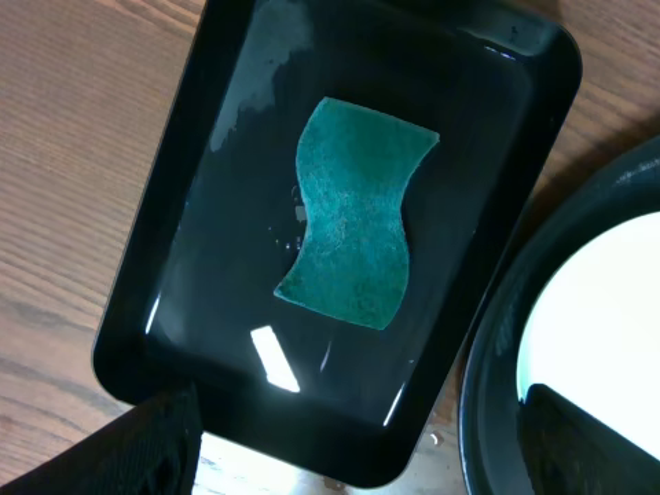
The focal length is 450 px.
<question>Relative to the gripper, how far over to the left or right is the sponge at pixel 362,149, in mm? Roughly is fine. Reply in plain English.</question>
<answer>The lateral move that lines the hand up with the sponge at pixel 362,149 is 1 mm right.</answer>
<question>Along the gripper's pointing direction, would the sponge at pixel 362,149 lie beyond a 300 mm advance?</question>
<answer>no</answer>
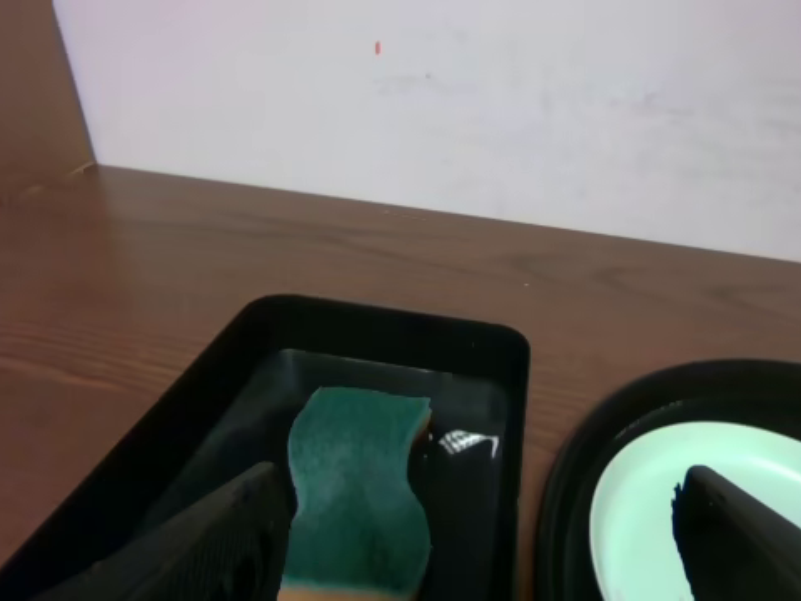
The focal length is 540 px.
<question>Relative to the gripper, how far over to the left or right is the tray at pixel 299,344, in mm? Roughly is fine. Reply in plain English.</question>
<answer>The lateral move that lines the hand up with the tray at pixel 299,344 is 129 mm left.</answer>
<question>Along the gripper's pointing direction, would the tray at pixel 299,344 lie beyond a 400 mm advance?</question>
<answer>no</answer>
